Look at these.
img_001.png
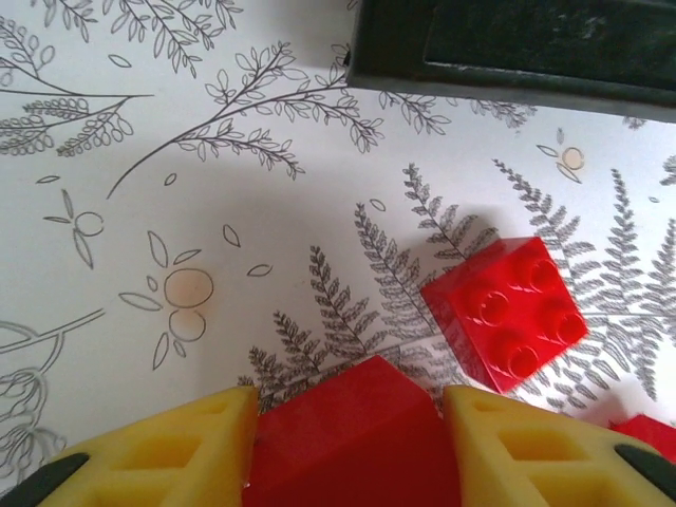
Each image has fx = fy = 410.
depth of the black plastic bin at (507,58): 0.09 m
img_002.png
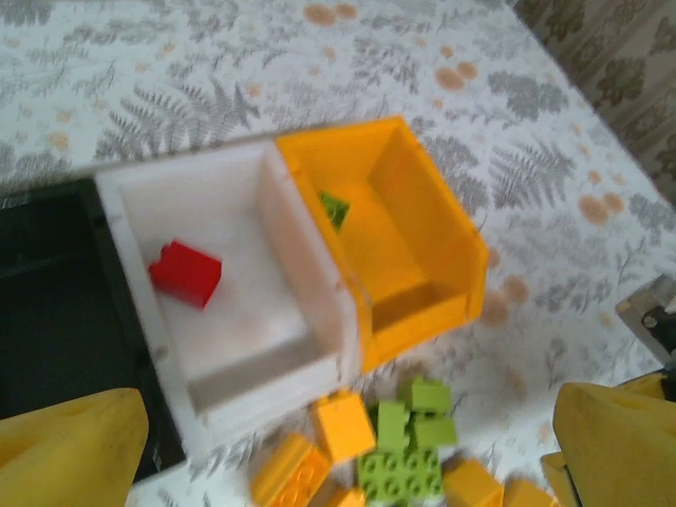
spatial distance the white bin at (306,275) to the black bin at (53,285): 0.18 m
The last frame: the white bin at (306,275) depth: 0.30 m
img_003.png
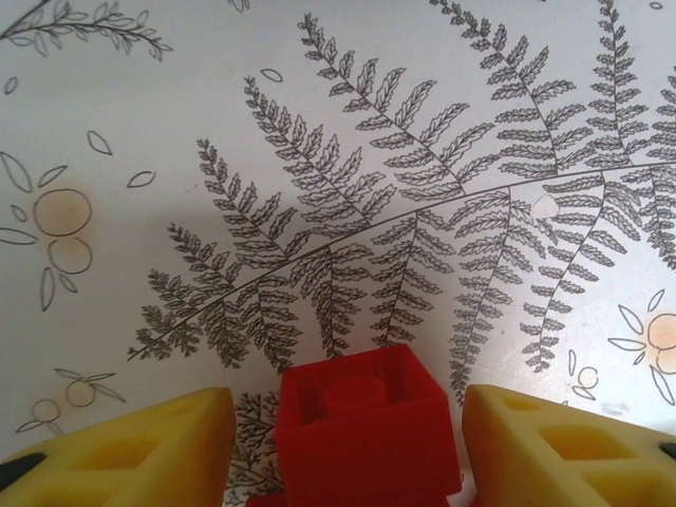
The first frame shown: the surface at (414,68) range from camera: 0.09 m
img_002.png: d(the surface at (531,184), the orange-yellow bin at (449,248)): 0.21 m
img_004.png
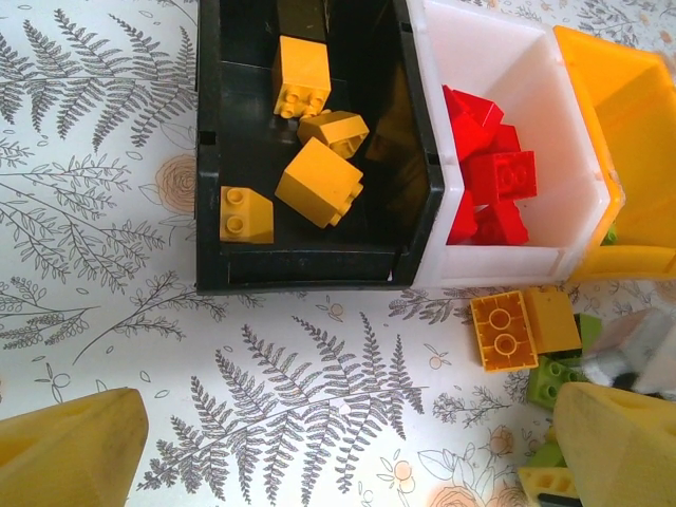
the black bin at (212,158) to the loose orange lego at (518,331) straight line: 0.21 m
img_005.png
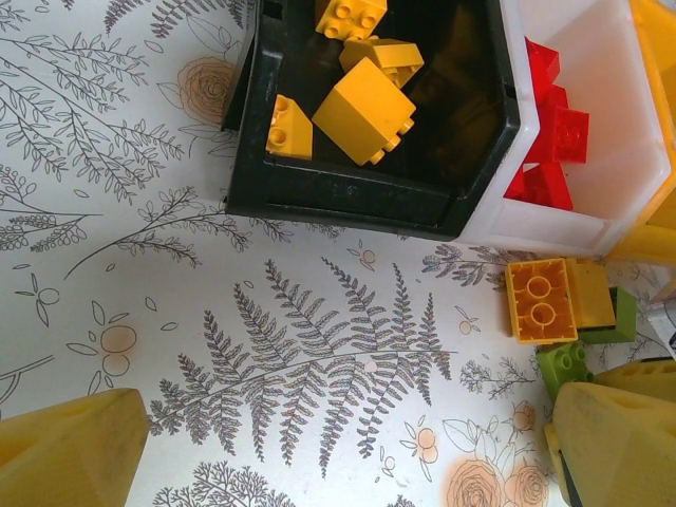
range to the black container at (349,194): 0.18 m
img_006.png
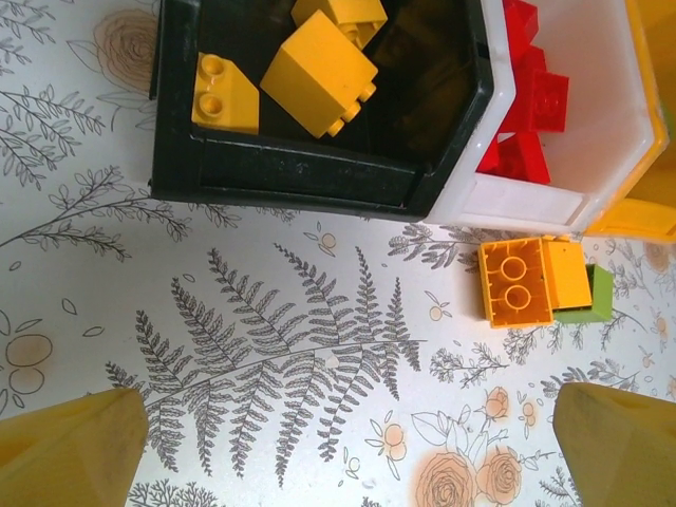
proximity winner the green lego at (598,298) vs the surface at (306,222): The surface at (306,222)
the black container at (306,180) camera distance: 0.16 m
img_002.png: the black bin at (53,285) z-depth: 0.29 m
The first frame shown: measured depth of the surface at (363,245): 0.12 m
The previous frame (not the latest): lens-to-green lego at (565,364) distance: 0.26 m
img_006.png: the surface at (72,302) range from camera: 0.15 m
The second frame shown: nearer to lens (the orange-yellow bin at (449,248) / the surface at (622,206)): The orange-yellow bin at (449,248)
